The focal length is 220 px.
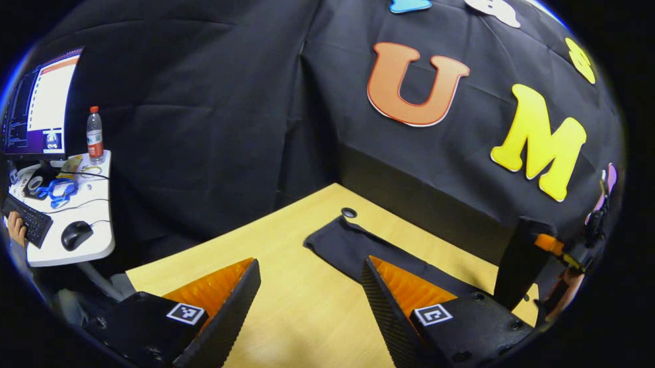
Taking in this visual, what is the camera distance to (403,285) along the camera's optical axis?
0.347 ft

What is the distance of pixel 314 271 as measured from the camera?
41.2cm

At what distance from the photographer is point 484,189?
514 mm

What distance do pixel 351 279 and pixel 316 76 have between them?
73.3 centimetres

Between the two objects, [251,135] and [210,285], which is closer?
[210,285]

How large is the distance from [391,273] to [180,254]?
0.41 metres

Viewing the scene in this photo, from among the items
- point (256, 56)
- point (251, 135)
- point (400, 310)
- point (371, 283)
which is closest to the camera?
point (400, 310)

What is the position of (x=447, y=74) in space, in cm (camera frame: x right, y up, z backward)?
(36.5, 36.7, -48.2)

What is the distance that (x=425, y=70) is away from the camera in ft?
1.68

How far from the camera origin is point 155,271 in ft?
0.87

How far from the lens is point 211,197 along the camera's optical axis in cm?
74.7

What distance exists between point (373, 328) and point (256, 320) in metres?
0.21

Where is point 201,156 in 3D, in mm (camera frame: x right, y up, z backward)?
(-448, 108, -652)

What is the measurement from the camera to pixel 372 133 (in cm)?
66.4

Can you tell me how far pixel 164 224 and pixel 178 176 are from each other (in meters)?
0.29

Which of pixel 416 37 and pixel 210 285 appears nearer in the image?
pixel 210 285

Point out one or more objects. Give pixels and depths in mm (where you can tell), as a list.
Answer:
- jeans (351,247): 509 mm
- keyboard (28,219)
- desk (292,320): 290 mm

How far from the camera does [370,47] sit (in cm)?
58.6
